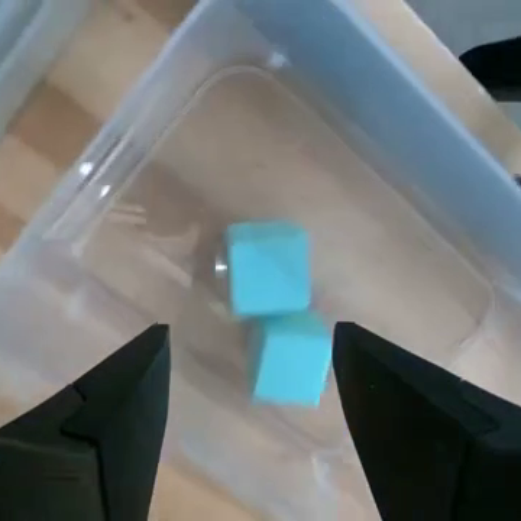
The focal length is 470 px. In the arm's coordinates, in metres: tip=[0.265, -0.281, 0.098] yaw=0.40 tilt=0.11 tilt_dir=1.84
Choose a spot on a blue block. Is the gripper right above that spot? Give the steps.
Blue block: pixel (267, 245)
Where the gripper would land: (238, 265)
Gap right in the image ≈ 0.011 m
Gap up in the image ≈ 0.007 m
Image right, in the arm's axes = (cos(yaw), sin(yaw)) = (cos(0.40), sin(0.40)) = (0.921, 0.389)
Image up, in the arm's axes = (-sin(yaw), cos(yaw)) = (-0.389, 0.921)
Move = gap right × image right + gap up × image up = 0.011 × (0.921, 0.389) + 0.007 × (-0.389, 0.921) = (0.007, 0.011) m
New position = tip + move = (0.265, -0.281) + (0.007, 0.011) = (0.272, -0.270) m
Distance to move = √(0.007² + 0.011²) = 0.013 m
Lined up (within 0.02 m)? 0.013 < 0.02, so yes
